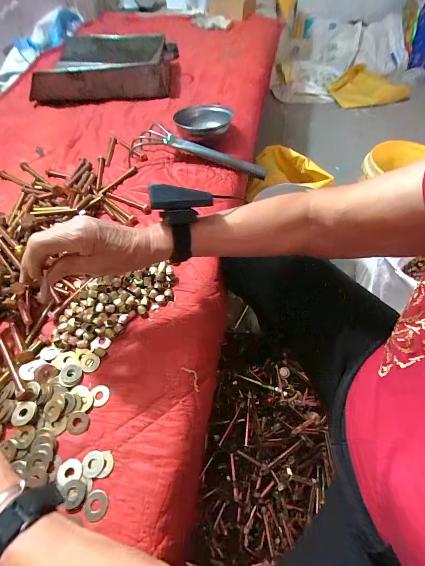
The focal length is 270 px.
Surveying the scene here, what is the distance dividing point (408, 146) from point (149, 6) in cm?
156.0

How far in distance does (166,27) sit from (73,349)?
1385 mm

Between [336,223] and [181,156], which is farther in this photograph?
[181,156]

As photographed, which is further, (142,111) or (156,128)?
(142,111)

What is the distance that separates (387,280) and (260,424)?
1.174 feet

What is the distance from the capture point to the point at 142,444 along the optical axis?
309mm

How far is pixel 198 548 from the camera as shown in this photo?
21.52 inches

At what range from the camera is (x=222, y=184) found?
1.894 ft

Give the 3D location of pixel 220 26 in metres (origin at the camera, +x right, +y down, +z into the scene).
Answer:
(0.041, -1.280, 1.337)

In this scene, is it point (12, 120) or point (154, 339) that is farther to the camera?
point (12, 120)

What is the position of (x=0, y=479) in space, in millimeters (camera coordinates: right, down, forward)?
(-184, 171, 233)

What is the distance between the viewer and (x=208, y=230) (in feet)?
1.014

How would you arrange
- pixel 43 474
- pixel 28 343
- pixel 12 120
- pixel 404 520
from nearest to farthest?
pixel 404 520 → pixel 43 474 → pixel 28 343 → pixel 12 120

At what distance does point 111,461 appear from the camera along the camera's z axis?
0.302 meters

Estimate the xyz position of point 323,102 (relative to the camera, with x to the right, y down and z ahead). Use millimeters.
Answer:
(795, -1296, 1925)

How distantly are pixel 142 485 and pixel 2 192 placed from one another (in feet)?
1.952

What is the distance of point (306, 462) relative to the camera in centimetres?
56.3

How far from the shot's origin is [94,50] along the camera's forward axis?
0.945 meters

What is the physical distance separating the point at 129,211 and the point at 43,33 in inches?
35.94

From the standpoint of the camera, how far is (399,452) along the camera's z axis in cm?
22.5

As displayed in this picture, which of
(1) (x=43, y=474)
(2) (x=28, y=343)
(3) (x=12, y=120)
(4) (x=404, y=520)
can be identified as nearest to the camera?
(4) (x=404, y=520)

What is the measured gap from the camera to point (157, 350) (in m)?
0.369

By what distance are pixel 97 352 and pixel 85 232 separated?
0.596 ft
